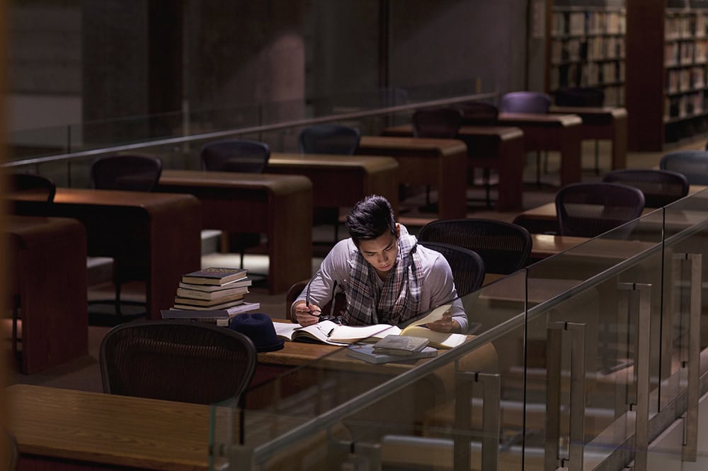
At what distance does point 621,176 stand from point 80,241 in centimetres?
369

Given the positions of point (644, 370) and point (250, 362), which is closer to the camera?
point (250, 362)

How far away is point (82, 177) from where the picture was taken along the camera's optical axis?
12.3m

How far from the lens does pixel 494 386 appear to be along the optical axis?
4331 mm

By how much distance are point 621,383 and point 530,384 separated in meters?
1.45

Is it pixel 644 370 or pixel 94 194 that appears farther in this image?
pixel 94 194

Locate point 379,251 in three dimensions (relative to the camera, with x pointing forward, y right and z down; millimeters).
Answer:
(6014, 91, 56)

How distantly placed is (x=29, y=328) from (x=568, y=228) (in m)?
3.11

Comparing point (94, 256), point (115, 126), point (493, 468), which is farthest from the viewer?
point (115, 126)

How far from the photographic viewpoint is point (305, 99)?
55.2 feet

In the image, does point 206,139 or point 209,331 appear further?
point 206,139

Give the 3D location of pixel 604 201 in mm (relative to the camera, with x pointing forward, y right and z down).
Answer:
(9628, 1412, -190)

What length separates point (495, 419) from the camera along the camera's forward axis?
4409 mm

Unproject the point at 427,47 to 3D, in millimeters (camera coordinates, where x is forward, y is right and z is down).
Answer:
(23651, 1025, -2604)

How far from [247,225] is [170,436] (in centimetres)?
774

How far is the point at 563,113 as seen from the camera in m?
20.9

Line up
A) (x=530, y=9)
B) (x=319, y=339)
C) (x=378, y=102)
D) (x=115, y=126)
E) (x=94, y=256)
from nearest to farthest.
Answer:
(x=319, y=339) → (x=94, y=256) → (x=115, y=126) → (x=378, y=102) → (x=530, y=9)

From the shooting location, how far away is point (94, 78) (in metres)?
17.4

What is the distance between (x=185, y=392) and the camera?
16.3ft

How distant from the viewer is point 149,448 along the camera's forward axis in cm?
399

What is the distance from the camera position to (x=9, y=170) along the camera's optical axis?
1.48m

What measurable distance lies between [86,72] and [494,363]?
533 inches

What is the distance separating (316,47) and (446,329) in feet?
65.5
